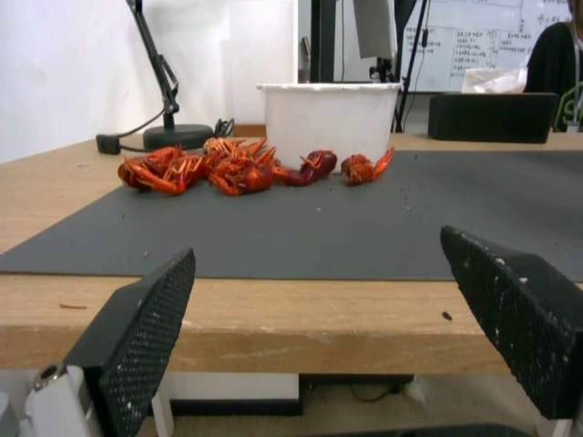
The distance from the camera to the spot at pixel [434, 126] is 67.0 cm.
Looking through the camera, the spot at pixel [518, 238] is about 23.4 cm away.
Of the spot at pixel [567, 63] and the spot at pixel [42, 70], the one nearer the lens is the spot at pixel [42, 70].
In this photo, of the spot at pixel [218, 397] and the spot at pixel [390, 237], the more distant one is the spot at pixel [218, 397].
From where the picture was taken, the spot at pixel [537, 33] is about 220.7 cm away.
